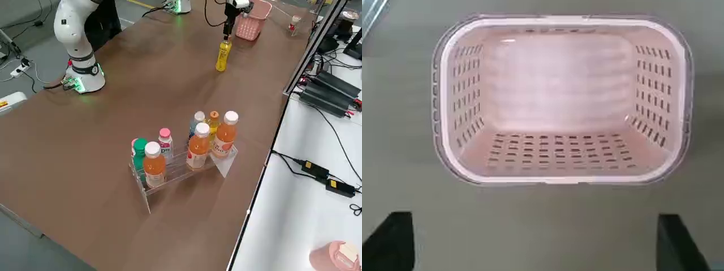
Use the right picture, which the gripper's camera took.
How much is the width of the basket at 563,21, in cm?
19.8
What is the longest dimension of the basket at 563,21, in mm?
298
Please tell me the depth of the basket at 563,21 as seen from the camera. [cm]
47.5
